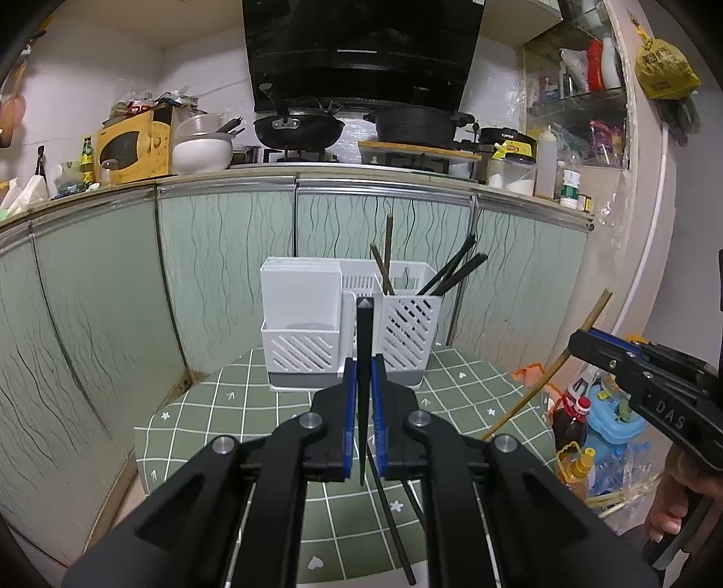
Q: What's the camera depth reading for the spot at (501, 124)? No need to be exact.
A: 100 cm.
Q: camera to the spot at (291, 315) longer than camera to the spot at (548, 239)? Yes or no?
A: No.
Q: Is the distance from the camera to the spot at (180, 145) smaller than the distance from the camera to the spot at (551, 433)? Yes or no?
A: No.
